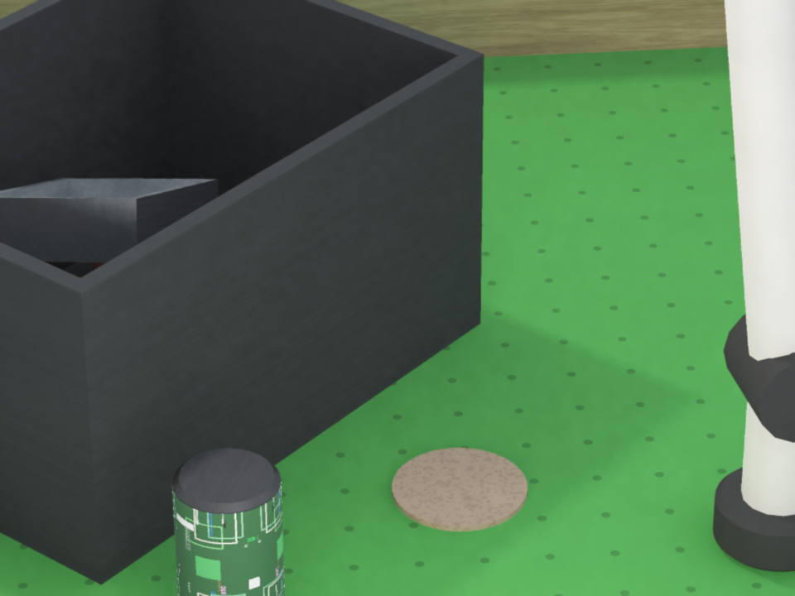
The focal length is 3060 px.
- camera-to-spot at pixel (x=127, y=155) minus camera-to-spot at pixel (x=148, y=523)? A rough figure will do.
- 0.3 m.
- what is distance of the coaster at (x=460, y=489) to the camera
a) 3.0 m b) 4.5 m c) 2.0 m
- c) 2.0 m
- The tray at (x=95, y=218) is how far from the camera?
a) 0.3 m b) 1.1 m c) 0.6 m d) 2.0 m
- d) 2.0 m
